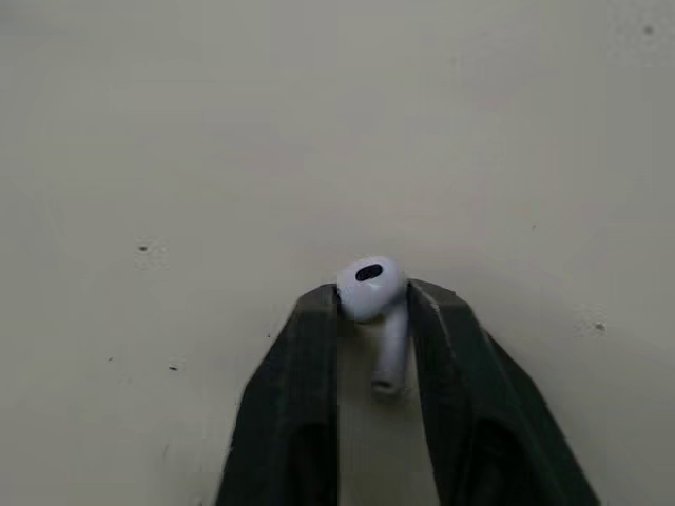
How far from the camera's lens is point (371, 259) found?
10.0cm

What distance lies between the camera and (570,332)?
9.9 cm

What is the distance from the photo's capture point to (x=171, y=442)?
0.305 feet

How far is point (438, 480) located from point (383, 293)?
38mm

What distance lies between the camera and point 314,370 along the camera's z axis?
0.07m

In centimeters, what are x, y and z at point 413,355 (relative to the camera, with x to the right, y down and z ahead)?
(1.7, 2.3, 9.4)

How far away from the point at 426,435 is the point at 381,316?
2.8 cm

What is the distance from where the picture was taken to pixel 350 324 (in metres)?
0.10

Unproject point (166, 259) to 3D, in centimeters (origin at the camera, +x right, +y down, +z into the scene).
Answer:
(-4.8, 0.1, 11.4)

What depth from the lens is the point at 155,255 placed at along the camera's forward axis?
0.376ft

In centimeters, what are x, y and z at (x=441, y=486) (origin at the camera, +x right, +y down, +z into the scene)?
(1.8, 4.0, 7.1)

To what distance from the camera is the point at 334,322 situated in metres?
0.08

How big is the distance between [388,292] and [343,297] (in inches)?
0.41

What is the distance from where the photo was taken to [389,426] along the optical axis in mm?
88

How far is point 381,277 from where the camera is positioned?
9.4cm

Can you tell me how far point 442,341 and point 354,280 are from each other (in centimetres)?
2.8
